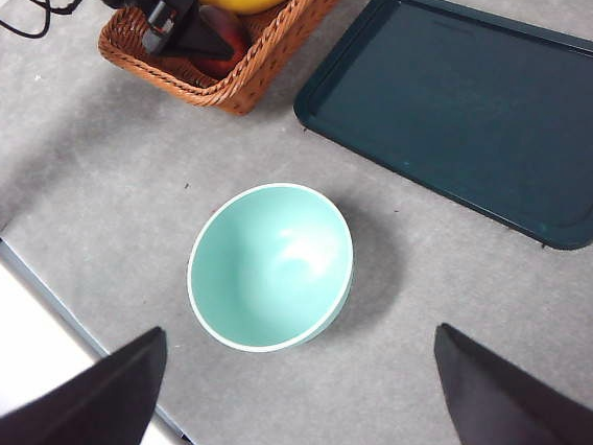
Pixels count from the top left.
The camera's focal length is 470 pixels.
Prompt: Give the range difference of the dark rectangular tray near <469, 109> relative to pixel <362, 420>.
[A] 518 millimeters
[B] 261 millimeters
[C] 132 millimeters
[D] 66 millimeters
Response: D

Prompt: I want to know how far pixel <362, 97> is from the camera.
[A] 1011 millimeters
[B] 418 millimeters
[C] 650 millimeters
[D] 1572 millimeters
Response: B

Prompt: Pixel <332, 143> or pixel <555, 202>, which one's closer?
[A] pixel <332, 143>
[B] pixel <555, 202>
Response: B

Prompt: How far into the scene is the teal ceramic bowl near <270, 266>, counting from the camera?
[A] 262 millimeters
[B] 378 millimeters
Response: B

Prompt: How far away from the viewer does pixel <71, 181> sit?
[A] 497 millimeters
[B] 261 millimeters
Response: A

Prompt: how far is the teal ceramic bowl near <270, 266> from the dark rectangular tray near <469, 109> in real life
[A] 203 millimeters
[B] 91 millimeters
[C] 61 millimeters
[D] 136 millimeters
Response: A

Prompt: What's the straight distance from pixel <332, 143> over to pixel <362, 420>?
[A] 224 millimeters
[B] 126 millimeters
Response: A

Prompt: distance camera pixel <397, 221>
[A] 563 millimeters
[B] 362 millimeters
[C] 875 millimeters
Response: B

